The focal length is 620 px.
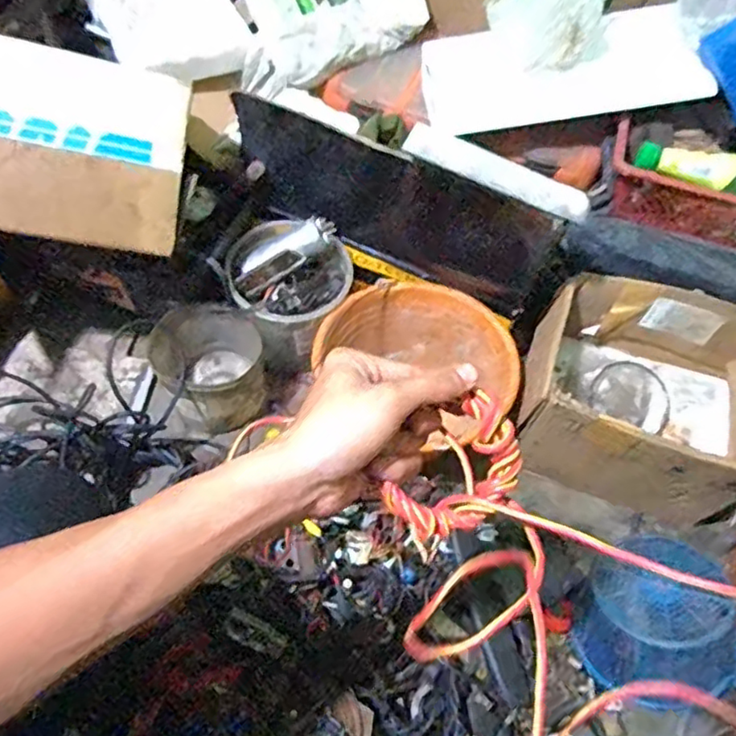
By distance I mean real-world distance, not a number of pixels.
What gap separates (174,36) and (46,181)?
0.433m

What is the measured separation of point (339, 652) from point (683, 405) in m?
0.579

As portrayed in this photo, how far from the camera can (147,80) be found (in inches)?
26.17

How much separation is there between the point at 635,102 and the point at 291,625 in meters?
0.756

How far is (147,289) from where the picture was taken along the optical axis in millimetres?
902

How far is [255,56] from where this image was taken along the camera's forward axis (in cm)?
86.8

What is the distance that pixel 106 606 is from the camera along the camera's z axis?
1.014 feet

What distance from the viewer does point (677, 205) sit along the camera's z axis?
814 millimetres

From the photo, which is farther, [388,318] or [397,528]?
[388,318]

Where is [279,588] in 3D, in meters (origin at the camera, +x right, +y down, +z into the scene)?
(-0.103, 0.254, 0.699)

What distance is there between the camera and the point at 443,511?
37.0 cm

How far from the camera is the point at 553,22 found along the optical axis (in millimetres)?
731

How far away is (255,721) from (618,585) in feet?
1.463

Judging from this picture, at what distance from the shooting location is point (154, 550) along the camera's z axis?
0.316 metres

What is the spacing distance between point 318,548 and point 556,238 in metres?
0.526

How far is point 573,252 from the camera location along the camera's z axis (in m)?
0.868

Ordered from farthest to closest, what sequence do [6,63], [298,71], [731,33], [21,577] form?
[298,71] > [731,33] > [6,63] > [21,577]

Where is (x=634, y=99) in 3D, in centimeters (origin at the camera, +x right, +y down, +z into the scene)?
(32.8, -33.2, 79.3)

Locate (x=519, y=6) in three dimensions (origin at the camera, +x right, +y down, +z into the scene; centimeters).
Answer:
(18.8, -45.4, 79.9)

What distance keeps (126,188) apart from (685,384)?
0.774m

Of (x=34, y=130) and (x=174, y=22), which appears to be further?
(x=174, y=22)

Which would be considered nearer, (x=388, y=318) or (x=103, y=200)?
(x=103, y=200)

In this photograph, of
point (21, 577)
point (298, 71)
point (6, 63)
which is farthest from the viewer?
point (298, 71)
